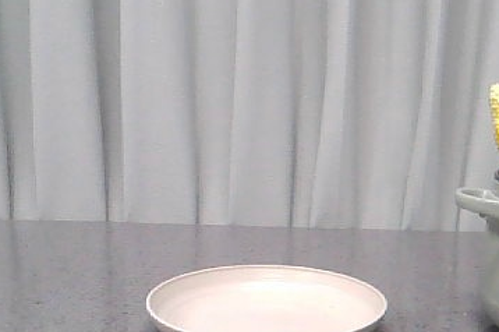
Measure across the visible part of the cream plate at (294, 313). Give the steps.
Physical span ≈ 19.0 cm
Opposite edges: (149, 313), (384, 313)
Span in the image = 384 - 149 = 235 px
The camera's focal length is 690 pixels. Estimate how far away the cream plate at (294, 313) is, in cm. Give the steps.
Depth = focal length · physical span / span in the image = 690 · 19.0 / 235 = 55.8 cm
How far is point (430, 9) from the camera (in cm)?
92.3
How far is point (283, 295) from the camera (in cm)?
64.6
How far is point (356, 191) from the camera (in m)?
0.988
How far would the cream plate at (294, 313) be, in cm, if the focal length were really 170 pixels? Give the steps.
Depth = focal length · physical span / span in the image = 170 · 19.0 / 235 = 13.7 cm
